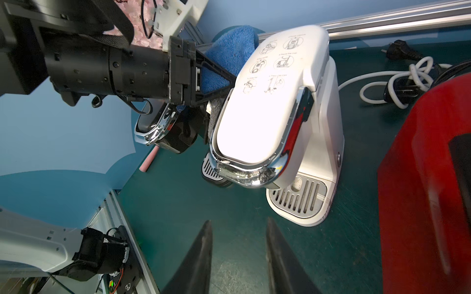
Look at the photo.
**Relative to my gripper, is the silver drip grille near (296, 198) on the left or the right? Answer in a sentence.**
With the gripper as reference, the silver drip grille near (296, 198) sits to the right.

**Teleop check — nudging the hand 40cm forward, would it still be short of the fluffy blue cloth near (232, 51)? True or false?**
false

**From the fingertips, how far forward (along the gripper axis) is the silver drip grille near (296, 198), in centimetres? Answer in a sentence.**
For the fingertips to be even with the silver drip grille near (296, 198), the arm must advance 17.2cm.

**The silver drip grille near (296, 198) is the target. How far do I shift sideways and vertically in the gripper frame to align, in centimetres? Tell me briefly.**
Shift 11.5cm to the right and 14.1cm down.

